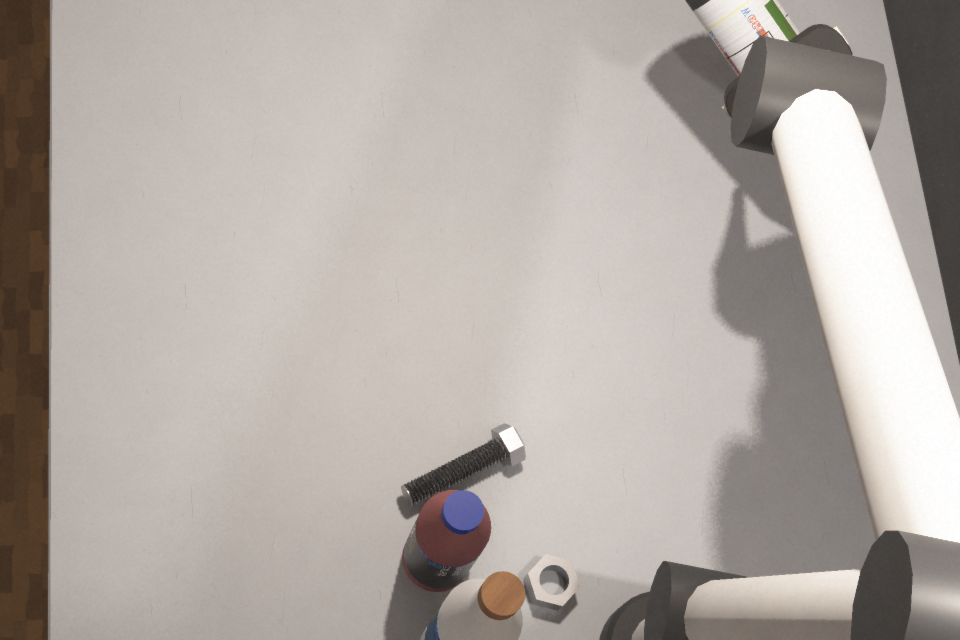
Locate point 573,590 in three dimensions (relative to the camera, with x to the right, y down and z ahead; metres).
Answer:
(0.076, 0.220, 1.283)

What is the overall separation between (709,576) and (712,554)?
8.07 inches

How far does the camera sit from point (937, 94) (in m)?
1.462

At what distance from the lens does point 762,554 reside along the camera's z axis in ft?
4.399

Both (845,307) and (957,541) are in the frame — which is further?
(845,307)

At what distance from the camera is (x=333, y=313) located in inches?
53.55

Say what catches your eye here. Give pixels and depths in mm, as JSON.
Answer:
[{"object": "nut", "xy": [563, 571], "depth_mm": 1294}, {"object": "bolt", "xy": [468, 464], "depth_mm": 1306}]

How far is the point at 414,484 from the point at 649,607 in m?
0.231

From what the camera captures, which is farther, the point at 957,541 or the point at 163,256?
the point at 163,256

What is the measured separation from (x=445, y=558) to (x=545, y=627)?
0.152 m

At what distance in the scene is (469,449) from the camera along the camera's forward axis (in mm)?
1335

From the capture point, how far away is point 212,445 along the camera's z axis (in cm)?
130.2

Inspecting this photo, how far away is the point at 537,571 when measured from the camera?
4.214 ft

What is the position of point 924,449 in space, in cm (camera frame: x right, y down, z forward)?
(21.4, 6.2, 76.0)

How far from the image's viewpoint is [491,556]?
130.4 centimetres

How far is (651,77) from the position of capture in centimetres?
149.6

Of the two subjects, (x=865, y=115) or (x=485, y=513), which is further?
(x=485, y=513)

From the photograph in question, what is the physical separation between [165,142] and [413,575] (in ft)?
1.457
